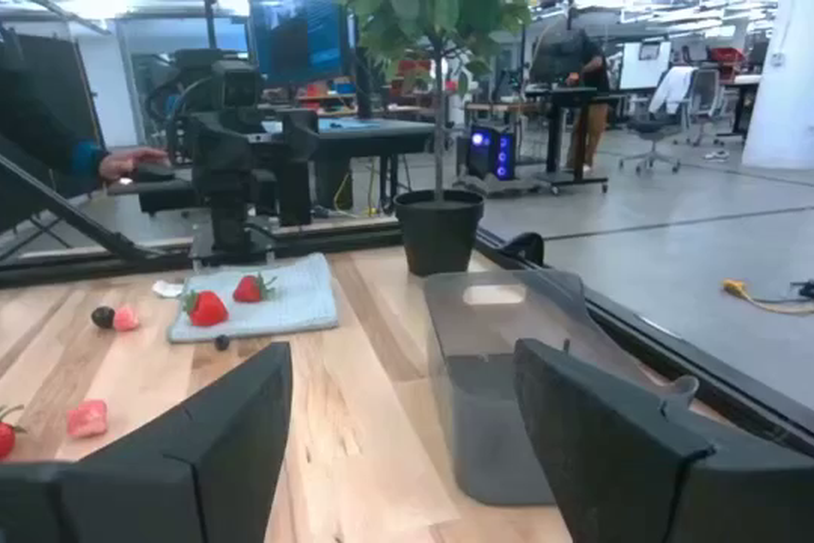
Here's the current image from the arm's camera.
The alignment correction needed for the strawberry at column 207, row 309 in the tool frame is 6.6 in left and 6.4 in down.
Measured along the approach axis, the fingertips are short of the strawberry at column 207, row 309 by 14.7 in.
